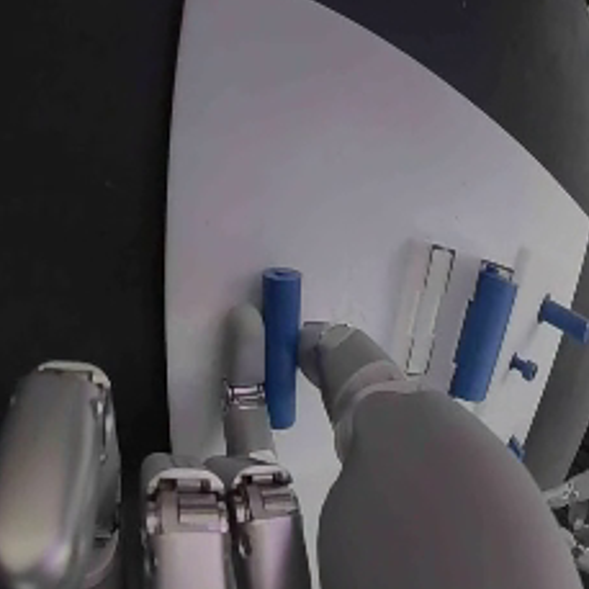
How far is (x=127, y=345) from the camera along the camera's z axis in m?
0.117

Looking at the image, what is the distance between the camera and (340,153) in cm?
13.7

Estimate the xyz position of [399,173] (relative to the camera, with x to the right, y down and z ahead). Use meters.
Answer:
(0.046, -0.045, 0.153)

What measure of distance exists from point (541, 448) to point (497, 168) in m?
0.373

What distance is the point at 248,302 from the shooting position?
0.427ft

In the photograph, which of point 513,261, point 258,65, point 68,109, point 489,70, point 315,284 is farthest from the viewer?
point 513,261

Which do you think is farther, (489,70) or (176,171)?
(489,70)

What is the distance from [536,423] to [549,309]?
0.177m

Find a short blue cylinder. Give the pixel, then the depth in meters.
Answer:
(281,343), 0.125 meters

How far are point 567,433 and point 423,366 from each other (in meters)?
0.501

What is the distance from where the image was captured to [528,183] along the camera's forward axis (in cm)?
20.8

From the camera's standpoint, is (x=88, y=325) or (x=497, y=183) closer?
(x=88, y=325)

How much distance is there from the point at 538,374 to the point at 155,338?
337 mm

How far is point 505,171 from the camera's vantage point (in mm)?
191

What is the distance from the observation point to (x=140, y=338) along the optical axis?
0.388 ft

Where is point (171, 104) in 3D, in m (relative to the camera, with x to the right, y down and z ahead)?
(-0.039, -0.051, 0.108)

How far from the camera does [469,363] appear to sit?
17.5cm

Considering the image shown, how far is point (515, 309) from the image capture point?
220 mm
